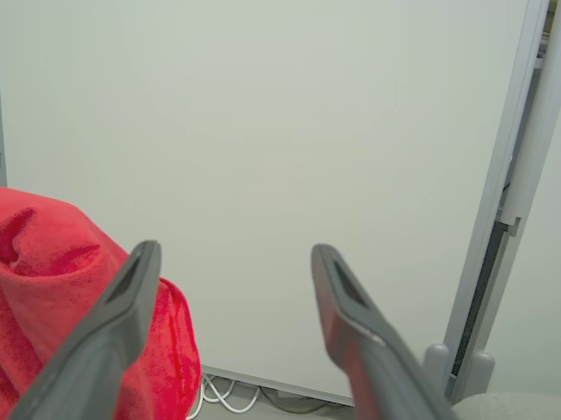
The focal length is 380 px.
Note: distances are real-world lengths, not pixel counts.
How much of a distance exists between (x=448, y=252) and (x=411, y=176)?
15.3 centimetres

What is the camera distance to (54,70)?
73.4 cm

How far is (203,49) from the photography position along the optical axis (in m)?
0.686

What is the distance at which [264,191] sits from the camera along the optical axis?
0.727 m

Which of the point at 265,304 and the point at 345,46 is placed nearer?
the point at 345,46

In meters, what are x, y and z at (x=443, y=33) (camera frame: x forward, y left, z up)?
(0.631, -0.250, 0.273)

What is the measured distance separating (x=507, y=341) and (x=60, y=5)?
1.056 m

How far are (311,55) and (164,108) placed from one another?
0.286m

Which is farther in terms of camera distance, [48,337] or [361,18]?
[361,18]

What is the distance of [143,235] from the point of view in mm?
781

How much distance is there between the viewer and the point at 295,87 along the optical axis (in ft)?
2.229

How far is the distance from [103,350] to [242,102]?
2.186 ft

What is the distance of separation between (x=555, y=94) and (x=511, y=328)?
1.325ft

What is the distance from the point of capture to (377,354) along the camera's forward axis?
7.1 centimetres

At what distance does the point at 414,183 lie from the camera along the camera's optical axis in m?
0.687

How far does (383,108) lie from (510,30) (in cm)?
20.9

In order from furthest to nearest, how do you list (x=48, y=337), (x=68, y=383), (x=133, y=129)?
(x=133, y=129) > (x=48, y=337) > (x=68, y=383)

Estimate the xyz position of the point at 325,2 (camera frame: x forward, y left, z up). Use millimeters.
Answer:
(643, -70, 334)

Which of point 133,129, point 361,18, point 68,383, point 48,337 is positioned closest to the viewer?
point 68,383

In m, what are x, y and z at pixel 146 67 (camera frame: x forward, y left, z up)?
(0.708, 0.253, 0.269)

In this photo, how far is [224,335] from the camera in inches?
31.90

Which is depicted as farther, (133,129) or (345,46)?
(133,129)

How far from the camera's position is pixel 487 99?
0.643m
